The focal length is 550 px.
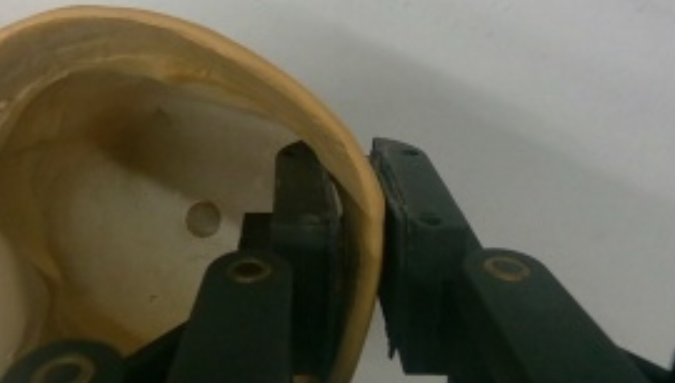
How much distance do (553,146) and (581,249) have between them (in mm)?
28

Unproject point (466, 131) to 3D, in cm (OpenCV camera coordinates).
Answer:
(3.6, -1.7, 15.4)

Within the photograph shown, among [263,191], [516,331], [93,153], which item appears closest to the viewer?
[516,331]

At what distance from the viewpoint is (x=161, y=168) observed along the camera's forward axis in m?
0.141

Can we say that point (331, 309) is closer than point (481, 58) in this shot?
Yes

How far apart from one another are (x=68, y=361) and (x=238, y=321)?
1.8cm

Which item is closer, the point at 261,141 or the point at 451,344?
the point at 451,344

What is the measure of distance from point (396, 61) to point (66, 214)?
98mm

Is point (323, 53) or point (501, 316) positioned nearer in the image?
point (501, 316)

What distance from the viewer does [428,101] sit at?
15.5 centimetres

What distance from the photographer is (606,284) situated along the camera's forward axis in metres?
0.148

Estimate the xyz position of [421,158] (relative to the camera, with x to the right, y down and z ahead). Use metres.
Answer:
(0.015, -0.006, 0.099)

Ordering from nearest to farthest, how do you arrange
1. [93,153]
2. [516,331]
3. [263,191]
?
1. [516,331]
2. [93,153]
3. [263,191]

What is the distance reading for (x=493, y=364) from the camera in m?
0.063

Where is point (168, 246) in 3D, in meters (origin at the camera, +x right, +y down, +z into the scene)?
(-0.047, 0.015, 0.148)

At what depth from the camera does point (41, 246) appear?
0.405 feet

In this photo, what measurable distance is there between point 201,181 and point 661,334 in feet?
0.411

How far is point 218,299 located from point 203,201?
0.283 feet

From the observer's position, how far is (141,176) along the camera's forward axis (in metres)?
0.139

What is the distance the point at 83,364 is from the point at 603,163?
0.138 m

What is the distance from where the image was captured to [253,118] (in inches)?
5.45

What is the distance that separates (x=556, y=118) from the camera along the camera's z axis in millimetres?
152

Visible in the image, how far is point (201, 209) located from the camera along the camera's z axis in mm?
149
